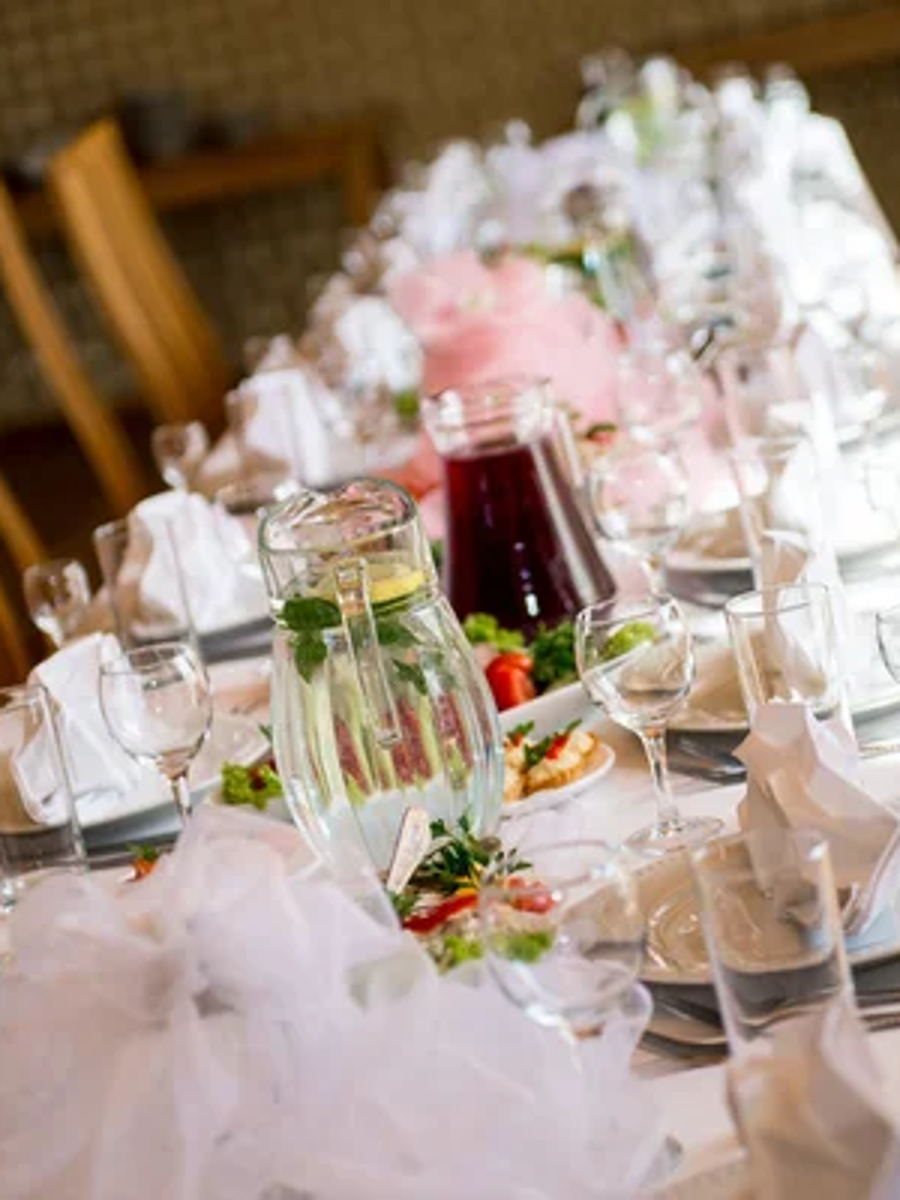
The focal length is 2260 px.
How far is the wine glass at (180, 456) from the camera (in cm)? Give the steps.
Opposite edges: (180, 422), (180, 490)
Physical size: about 8.9 cm
Size in the image = 490 - 422 = 68 px
Depth = focal length * physical size / size in the image = 2260 * 8.9 / 68 = 295.8 cm
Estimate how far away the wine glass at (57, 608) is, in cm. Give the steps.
Opposite edges: (59, 558), (59, 648)
Physical size: about 8.9 cm
Size in the image = 648 - 558 = 90 px
Depth = focal length * physical size / size in the image = 2260 * 8.9 / 90 = 223.5 cm
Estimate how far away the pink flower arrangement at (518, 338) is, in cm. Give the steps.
Opposite edges: (392, 304), (623, 346)
Physical size: about 26.9 cm
Size in the image = sqrt((623 - 392)^2 + (346 - 304)^2) = 235 px
Depth = focal length * physical size / size in the image = 2260 * 26.9 / 235 = 258.7 cm
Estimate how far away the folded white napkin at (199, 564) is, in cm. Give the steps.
Opposite edges: (113, 596), (266, 596)
Physical size: about 15.6 cm
Size in the image = 266 - 113 = 153 px
Depth = focal length * physical size / size in the image = 2260 * 15.6 / 153 = 230.4 cm
